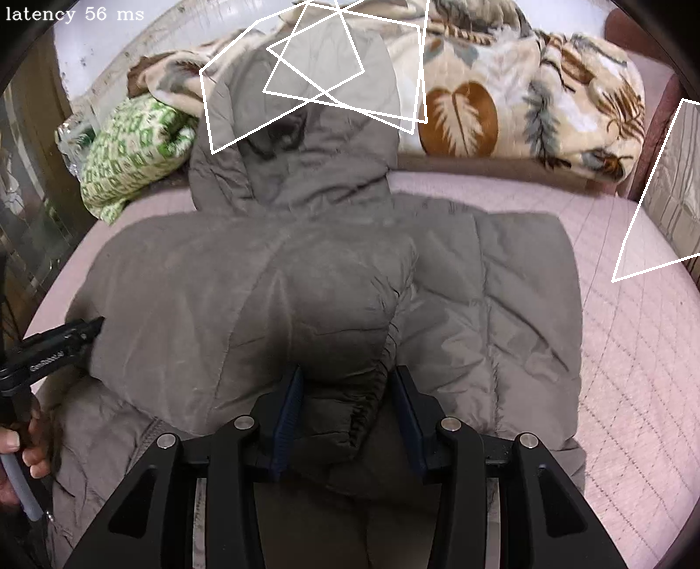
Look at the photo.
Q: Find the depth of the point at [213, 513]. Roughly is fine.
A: About 39 mm.
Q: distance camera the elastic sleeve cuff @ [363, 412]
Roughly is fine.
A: Looks like 101 mm.
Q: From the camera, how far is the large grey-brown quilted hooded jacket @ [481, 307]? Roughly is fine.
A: 120 mm.
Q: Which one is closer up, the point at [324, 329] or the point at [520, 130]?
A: The point at [324, 329] sits closer.
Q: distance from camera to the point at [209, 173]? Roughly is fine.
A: 277 mm.
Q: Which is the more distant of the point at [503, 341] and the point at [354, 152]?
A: It's the point at [354, 152].
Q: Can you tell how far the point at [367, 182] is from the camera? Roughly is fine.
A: Approximately 242 mm.
